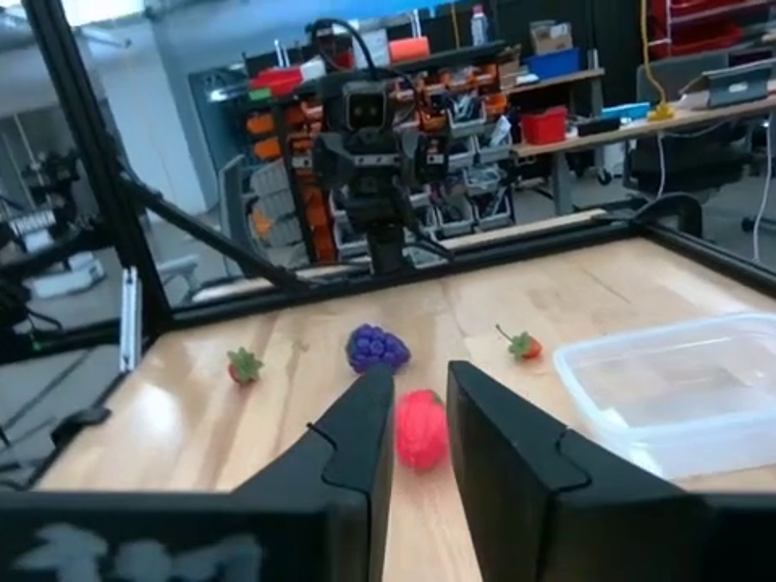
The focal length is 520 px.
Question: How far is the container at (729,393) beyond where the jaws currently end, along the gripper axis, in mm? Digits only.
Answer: 248

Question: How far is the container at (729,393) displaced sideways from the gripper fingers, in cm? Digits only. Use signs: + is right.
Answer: +26.5

